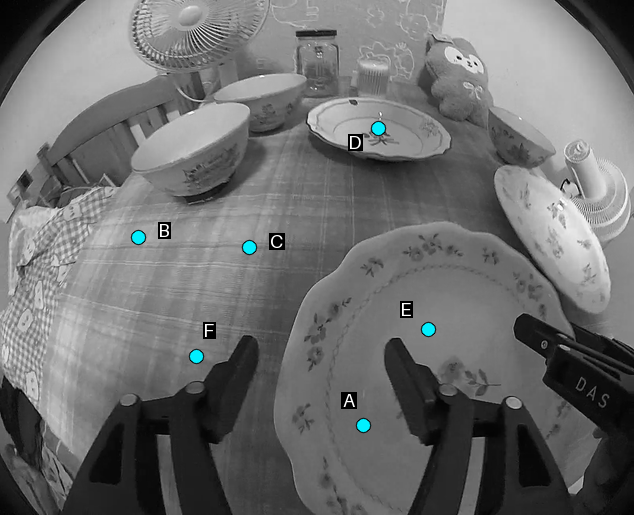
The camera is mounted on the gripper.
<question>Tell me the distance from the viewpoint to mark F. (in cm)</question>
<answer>The camera is separated from mark F by 14.8cm.</answer>
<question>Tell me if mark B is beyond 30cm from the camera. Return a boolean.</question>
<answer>false</answer>
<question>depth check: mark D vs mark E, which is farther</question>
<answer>Given mark D and mark E, the farther one from the lens is mark D.</answer>
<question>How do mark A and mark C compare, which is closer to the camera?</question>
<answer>Weighing mark A against mark C for camera distance, the nearer is mark A.</answer>
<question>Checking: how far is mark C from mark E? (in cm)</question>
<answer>The real-world distance between mark C and mark E is approximately 14.8cm.</answer>
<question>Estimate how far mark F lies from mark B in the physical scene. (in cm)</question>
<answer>From mark B to mark F it is 15.6cm.</answer>
